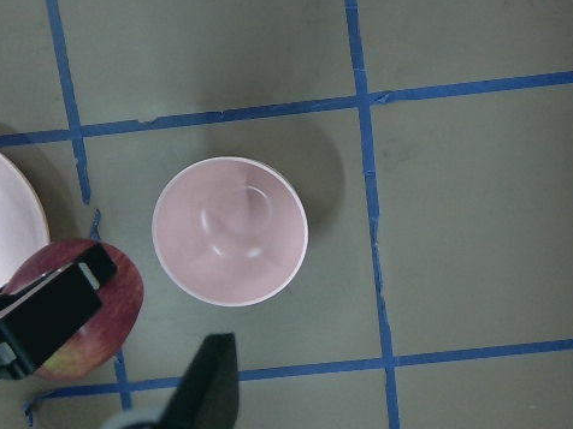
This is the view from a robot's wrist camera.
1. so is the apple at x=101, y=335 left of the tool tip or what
yes
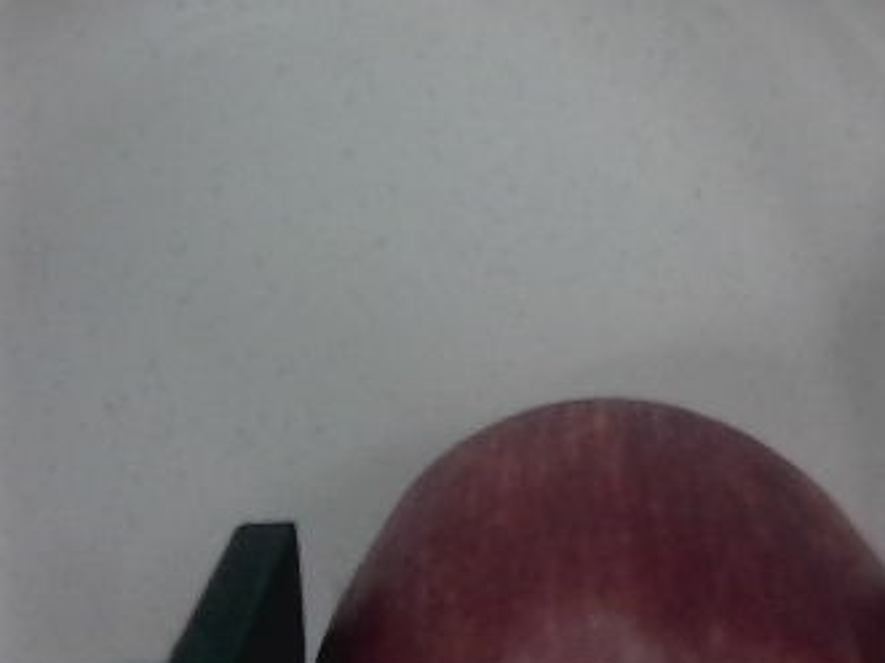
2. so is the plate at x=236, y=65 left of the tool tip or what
yes
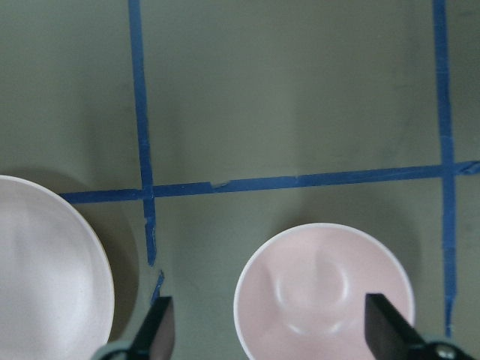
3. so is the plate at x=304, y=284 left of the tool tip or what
no
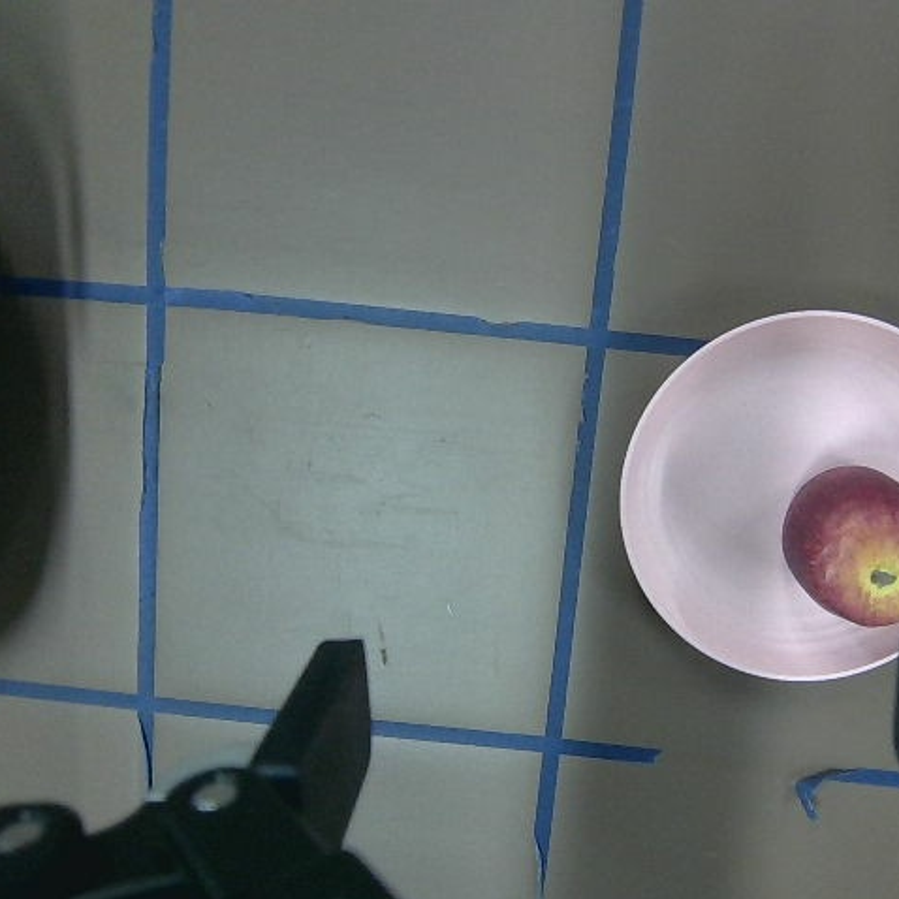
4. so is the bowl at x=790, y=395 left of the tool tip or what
no
